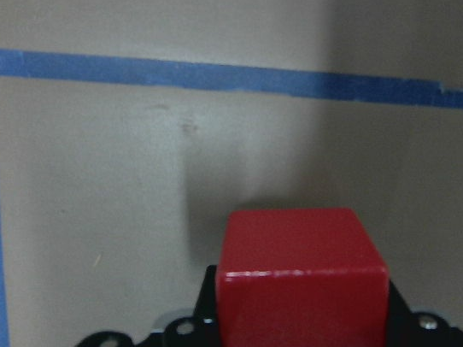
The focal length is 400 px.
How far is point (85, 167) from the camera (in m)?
0.160
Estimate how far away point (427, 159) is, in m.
0.158
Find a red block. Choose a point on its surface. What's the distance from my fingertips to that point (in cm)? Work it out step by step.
Where the fingertips would meet: at (292, 285), depth: about 16.0 cm
Red block: at (302, 274), depth: about 11.5 cm
Forward = object depth - fingertip depth = 11.5 - 16.0 = -4.5 cm
Right of the fingertips: about -0.1 cm
Down from the fingertips: about -1.9 cm
Distance = sqrt(forward^2 + right^2 + down^2) = sqrt((-4.5)^2 + (-0.1)^2 + (-1.9)^2) = 4.9 cm
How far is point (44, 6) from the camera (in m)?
0.147
